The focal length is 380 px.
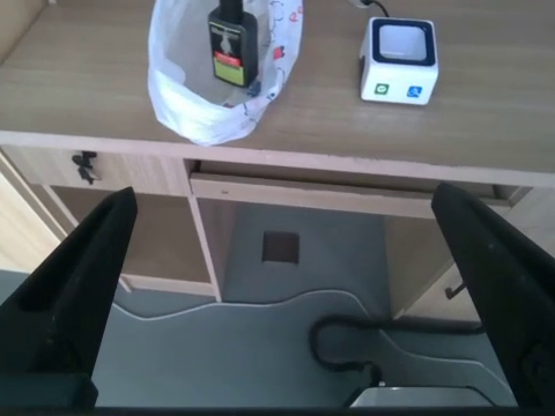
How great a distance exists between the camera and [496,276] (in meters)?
0.101

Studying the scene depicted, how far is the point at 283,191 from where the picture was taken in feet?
2.001

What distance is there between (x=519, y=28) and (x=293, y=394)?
3.086 feet

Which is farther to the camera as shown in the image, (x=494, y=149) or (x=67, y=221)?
(x=67, y=221)

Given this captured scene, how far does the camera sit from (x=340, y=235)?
1272 millimetres

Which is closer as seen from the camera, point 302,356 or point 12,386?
point 12,386

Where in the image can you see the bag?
[213, 98]

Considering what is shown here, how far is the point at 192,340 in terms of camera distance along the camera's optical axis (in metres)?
1.062

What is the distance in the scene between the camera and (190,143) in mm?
508

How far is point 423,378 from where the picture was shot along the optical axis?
1052 mm

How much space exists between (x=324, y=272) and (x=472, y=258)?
3.622ft

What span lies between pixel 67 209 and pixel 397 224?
0.883m

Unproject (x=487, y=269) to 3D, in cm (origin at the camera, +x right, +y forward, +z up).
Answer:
(5.5, 10.5, -1.6)

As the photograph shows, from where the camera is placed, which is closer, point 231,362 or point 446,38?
point 446,38

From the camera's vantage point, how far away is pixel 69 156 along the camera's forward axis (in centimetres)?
55.7

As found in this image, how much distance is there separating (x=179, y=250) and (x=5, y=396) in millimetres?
1055

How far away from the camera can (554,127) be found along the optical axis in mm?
562

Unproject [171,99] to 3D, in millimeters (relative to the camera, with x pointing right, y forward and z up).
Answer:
(-125, 440, 126)
